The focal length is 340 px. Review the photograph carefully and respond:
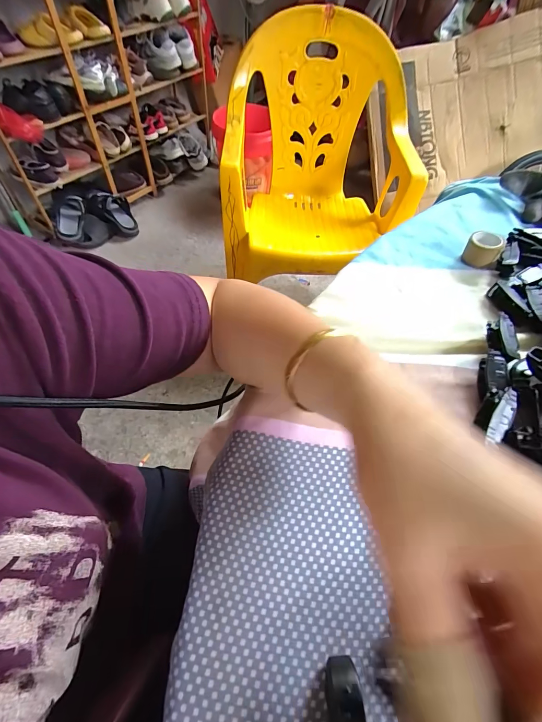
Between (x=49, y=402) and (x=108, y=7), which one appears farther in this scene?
(x=108, y=7)

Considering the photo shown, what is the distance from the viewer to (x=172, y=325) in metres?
0.233

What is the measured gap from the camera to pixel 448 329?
0.317 m

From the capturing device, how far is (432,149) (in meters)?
1.637

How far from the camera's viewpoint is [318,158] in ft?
3.925

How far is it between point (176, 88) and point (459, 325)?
7.167 feet

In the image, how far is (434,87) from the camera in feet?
5.418

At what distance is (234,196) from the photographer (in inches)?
36.98

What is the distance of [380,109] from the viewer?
1.730 m

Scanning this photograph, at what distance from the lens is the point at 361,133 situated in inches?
84.97

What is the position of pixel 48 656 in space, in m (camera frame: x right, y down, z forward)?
(-0.131, 0.174, 0.199)

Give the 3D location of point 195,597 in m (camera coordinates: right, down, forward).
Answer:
(-0.045, 0.140, 0.200)

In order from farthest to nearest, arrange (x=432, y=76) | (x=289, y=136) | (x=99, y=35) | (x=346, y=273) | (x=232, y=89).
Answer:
(x=432, y=76), (x=99, y=35), (x=289, y=136), (x=232, y=89), (x=346, y=273)

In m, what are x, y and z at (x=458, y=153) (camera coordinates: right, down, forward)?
(0.928, -1.029, 1.672)

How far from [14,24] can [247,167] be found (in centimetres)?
98.3

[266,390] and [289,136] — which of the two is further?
[289,136]

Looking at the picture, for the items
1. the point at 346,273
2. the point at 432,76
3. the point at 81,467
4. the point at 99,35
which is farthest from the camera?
the point at 432,76

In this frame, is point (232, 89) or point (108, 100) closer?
point (232, 89)

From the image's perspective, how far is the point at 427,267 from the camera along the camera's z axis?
0.366 m

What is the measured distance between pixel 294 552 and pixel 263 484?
1.77 inches

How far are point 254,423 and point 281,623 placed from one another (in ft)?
0.404

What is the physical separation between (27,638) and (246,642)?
12.2cm

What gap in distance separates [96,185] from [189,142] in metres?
0.616
